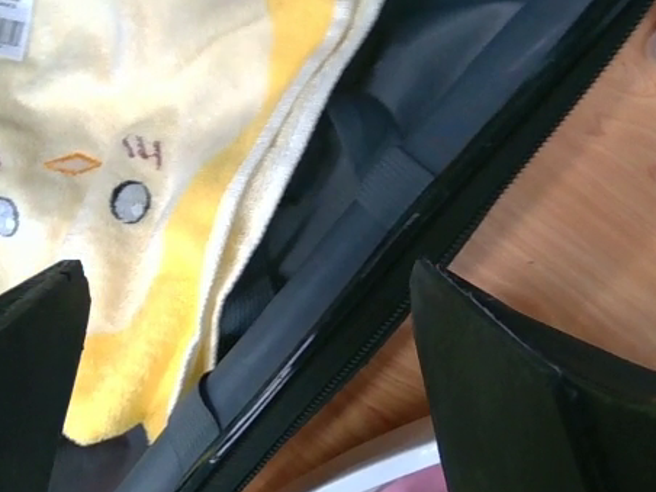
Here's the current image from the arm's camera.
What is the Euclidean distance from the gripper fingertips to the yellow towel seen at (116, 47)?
My estimate: 17.2 centimetres.
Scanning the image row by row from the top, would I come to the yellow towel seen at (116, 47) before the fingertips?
Yes.
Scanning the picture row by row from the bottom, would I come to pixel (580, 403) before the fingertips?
Yes.
